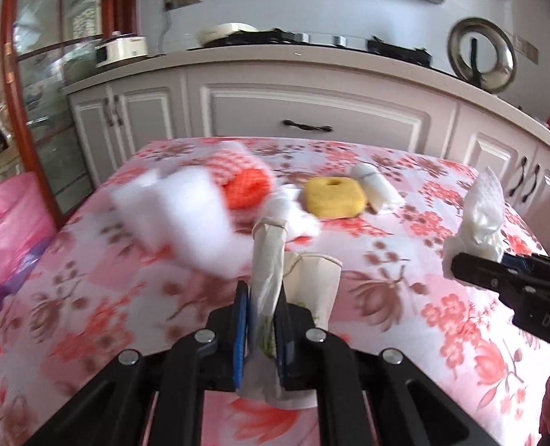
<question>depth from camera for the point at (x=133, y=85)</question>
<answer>Around 671 mm</answer>
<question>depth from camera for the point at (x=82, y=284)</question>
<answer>Around 194 mm</answer>
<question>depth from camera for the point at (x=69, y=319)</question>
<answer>Around 161 mm</answer>
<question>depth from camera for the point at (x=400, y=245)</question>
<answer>Around 256 mm</answer>
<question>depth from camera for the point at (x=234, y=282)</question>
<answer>Around 213 mm</answer>
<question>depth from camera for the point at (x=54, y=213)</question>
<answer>Around 988 mm</answer>
